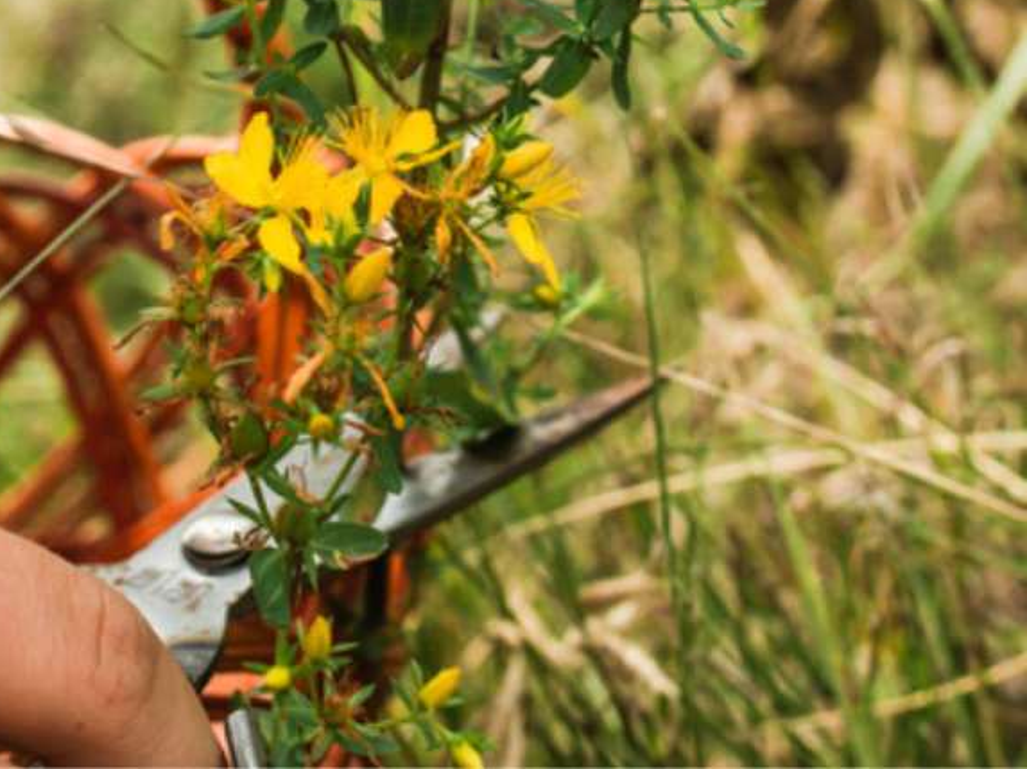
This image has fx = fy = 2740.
(1) Less than 80 cm between the lens and the pruning shears? Answer yes or no.
Solution: Yes.
(2) The yellow blossom cluster near (386, 180) is how far from the camera?
Solution: 38.3 cm.
(3) What depth would a depth sensor at the camera report for the point at (300, 527)?
Solution: 39.3 cm.
